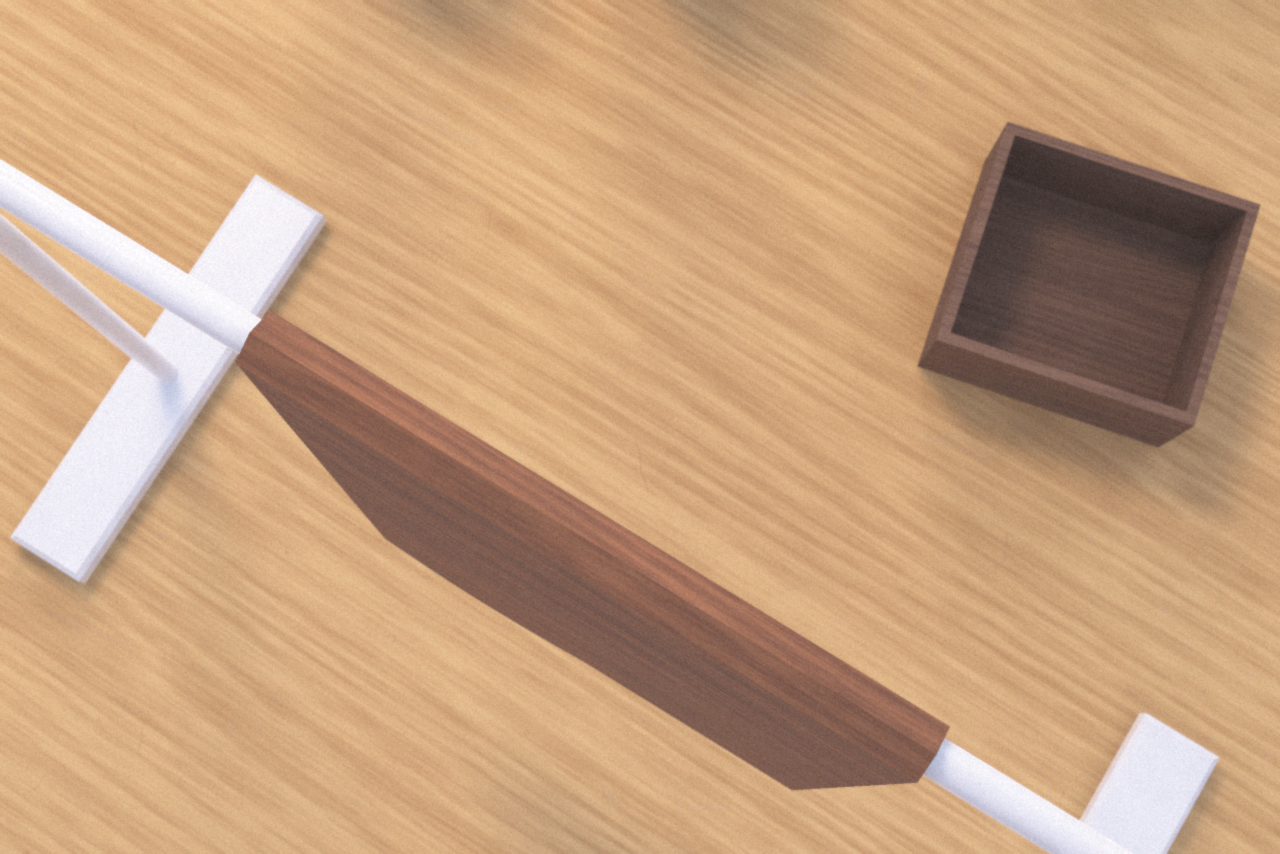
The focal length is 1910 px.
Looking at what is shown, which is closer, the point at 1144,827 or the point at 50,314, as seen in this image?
the point at 1144,827

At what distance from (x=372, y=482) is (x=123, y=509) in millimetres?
287

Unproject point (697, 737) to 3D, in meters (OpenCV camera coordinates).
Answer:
(0.021, 0.112, 0.685)

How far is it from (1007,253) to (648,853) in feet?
0.845

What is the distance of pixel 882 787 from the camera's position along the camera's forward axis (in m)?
0.682

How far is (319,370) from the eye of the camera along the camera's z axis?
1.177 feet

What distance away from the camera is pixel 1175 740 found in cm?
67.4

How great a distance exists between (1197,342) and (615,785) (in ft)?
0.857

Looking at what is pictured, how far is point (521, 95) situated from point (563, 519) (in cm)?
40.1

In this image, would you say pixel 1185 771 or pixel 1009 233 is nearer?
pixel 1185 771

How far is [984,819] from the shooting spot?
681 millimetres

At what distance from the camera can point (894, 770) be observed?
1.155 ft

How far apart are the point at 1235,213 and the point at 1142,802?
8.31 inches

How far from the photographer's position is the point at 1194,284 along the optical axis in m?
0.712

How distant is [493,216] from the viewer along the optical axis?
2.358ft

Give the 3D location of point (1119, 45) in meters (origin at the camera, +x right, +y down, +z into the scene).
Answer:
(0.184, -0.146, 0.731)

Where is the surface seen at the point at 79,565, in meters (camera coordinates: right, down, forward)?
(-0.201, 0.050, 0.683)

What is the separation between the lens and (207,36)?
731mm

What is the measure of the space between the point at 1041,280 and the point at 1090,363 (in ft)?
0.118

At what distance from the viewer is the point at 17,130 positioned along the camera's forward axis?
0.724 metres
